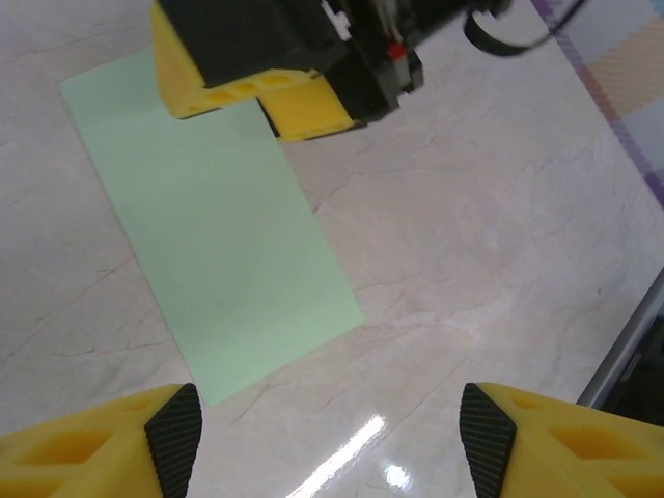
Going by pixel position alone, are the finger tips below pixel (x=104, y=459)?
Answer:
No.
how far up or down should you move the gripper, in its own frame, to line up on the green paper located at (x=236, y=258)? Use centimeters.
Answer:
3.6 cm down.
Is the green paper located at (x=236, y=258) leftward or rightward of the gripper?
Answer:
Left.
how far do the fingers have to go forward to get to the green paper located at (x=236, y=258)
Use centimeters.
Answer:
14.2 cm.
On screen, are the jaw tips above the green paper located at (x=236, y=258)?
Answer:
No.
